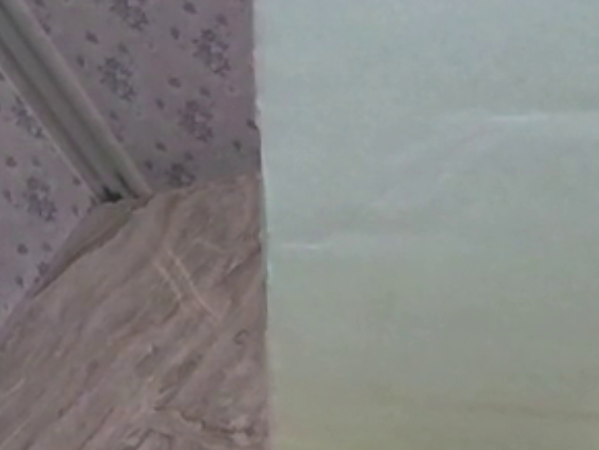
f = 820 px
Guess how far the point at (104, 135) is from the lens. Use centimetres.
It's about 94.0 centimetres away.

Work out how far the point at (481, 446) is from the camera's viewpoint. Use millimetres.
Looks like 70 millimetres.

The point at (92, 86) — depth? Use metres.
0.919 metres.

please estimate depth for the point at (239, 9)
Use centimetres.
Estimated at 80.4 centimetres.

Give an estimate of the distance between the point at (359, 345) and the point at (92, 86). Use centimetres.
Close to 88.7 centimetres.

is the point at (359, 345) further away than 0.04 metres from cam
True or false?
True.

